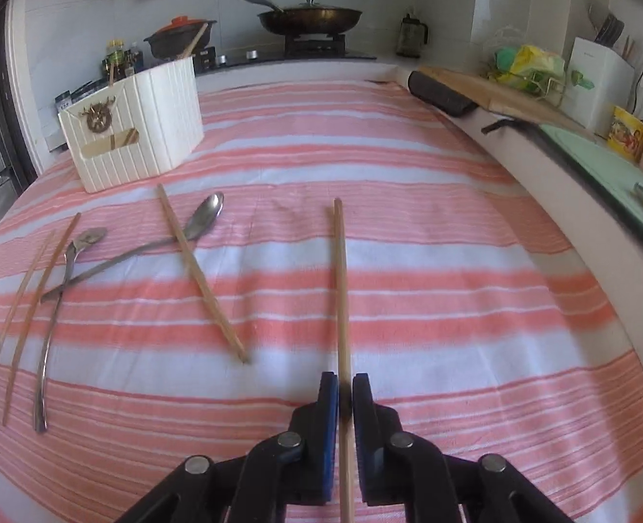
Measured from the camera, pixel (345, 518) is 8.1 centimetres away.
Measured from the camera, pixel (396, 340) is 14.4 centimetres away.
Measured from the camera, pixel (375, 154) is 29.8 centimetres away.
Measured from the camera, pixel (214, 491) is 5.2 centimetres away.
Measured from the camera, pixel (572, 258) is 18.5 centimetres away.
Measured from the camera, pixel (452, 401) is 11.8 centimetres away.
Pixel (534, 236) appears at a camera distance of 20.5 centimetres.
Pixel (375, 154) and pixel (572, 258) sit about 21.8 centimetres from each other.
